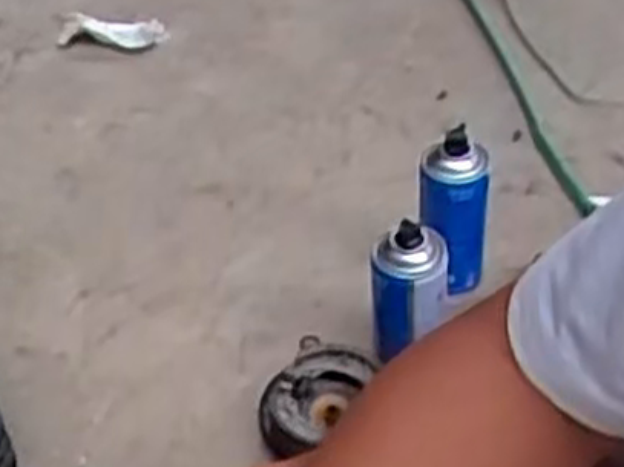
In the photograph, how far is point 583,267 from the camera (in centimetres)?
39.2

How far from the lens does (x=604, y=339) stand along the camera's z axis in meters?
0.38

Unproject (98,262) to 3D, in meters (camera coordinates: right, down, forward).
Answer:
(-0.229, 0.031, 1.211)

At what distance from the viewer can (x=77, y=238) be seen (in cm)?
124.6

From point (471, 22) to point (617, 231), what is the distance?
1159mm

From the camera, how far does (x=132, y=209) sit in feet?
4.19

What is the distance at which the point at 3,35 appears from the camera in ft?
5.06

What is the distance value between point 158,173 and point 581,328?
0.98 meters

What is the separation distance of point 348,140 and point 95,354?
40.0 cm

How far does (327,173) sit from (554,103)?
292 mm

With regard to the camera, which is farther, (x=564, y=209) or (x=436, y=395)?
(x=564, y=209)

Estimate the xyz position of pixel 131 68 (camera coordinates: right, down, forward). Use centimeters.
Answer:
(-23.7, -21.7, 147.6)

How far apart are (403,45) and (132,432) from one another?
67.8 centimetres

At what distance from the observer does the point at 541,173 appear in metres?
1.28

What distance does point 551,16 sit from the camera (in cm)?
149.9

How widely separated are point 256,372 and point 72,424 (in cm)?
17.9

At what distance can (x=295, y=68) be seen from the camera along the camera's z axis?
4.805ft

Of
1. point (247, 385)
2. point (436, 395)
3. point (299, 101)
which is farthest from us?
point (299, 101)

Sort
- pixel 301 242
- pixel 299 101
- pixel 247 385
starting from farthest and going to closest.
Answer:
pixel 299 101 → pixel 301 242 → pixel 247 385

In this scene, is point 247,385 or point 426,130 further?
point 426,130

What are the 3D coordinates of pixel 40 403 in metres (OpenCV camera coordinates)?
(-0.258, 0.162, 1.069)

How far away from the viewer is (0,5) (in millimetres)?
1601

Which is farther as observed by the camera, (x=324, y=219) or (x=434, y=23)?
(x=434, y=23)
